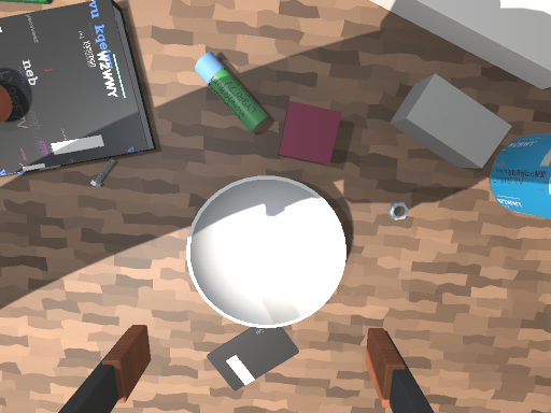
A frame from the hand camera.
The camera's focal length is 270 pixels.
Please report the distance between the lens and the bolt @ (102, 173).
A. 24.6 cm
B. 99.6 cm
C. 49.5 cm
D. 200.4 cm
A

distance from camera to the battery @ (230, 91)?
A. 13.1 cm
B. 7.7 cm
C. 22.2 cm
D. 37.6 cm
C

Which of the surface at (526, 294) or the block @ (309, 133) is the shorter distance from the camera?
A. the surface at (526, 294)
B. the block @ (309, 133)
B

What's the 3D distance the nut @ (401, 212) to the book @ (70, 88)?
A. 31.4 cm
B. 67.2 cm
A

What's the spatial distance between the bowl @ (266, 252) and the card @ (252, 355)?
A. 42.0 cm
B. 11.8 cm
C. 22.3 cm
D. 6.3 cm
B

